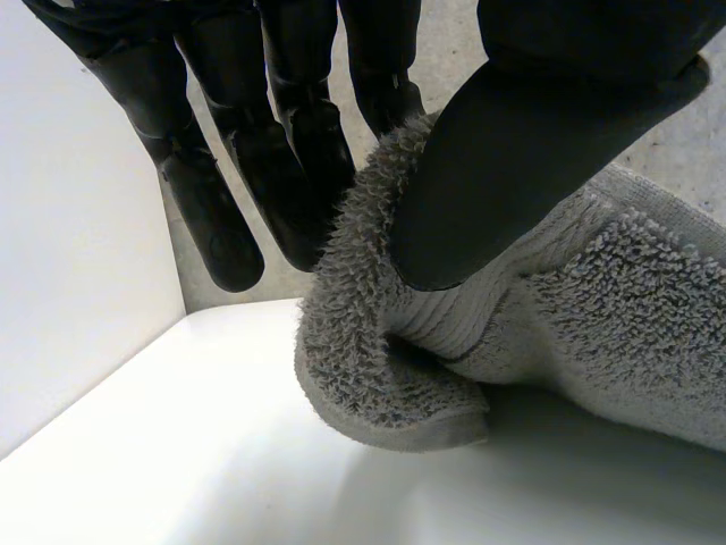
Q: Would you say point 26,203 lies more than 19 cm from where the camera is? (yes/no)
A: Yes
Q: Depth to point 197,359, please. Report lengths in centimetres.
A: 47.3 cm
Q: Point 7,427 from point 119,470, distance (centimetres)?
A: 12.3 cm
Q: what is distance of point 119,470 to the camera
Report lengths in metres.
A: 0.295 m
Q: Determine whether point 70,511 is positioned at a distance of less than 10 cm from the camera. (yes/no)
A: No
